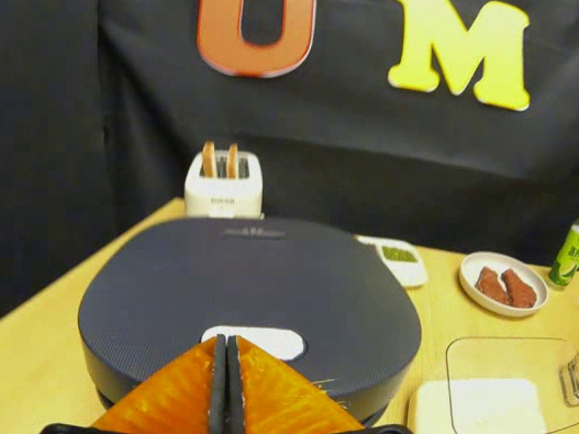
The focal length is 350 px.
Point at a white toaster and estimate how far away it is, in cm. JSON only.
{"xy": [223, 184], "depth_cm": 51.8}
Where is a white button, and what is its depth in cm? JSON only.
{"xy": [266, 338], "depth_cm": 15.9}
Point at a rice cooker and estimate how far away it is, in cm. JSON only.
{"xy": [247, 296], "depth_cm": 19.4}
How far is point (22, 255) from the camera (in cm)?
77.2
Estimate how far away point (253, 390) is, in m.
0.10
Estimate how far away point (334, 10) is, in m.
0.64
